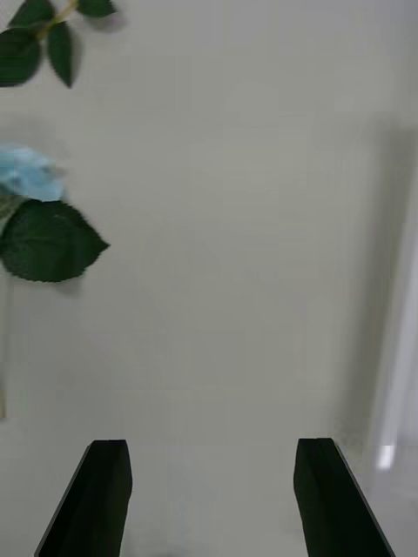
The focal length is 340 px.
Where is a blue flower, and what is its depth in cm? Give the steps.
Location: (25, 174)
Edges: (32, 150), (32, 198)
Size in pixels = 198 - 150 = 48 px
Real size ≈ 4.8 cm
Depth = focal length * real size / size in pixels = 340 * 4.8 / 48 = 34.0 cm
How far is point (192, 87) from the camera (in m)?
0.313
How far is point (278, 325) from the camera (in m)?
0.316
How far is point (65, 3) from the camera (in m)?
0.328
